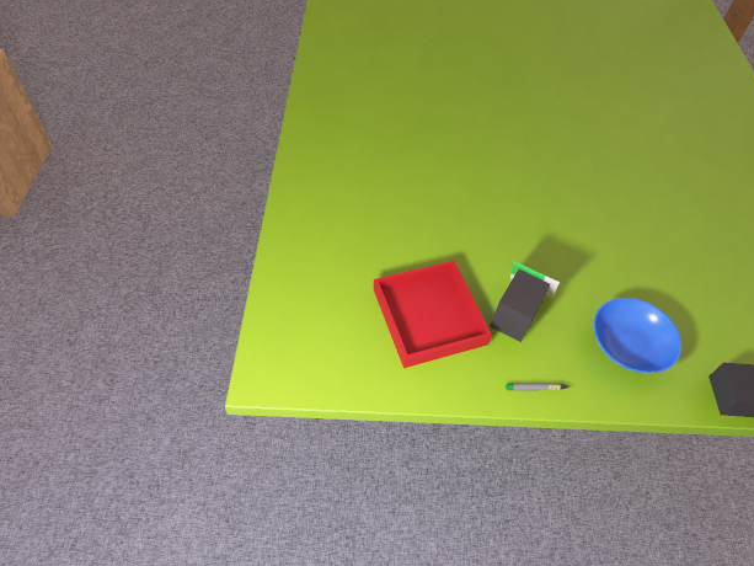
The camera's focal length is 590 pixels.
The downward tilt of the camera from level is 54 degrees.
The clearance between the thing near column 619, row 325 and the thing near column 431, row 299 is 16.2 centimeters.
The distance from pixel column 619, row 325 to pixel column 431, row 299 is 31.4 centimeters.
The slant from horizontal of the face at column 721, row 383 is 90 degrees.
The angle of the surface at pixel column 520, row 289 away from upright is 90 degrees.
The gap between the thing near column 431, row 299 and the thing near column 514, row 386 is 7.2 centimeters.
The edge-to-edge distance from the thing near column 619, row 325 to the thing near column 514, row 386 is 7.5 centimeters.
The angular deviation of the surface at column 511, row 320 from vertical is 0 degrees.
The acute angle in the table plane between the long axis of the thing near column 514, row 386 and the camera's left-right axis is 1 degree.
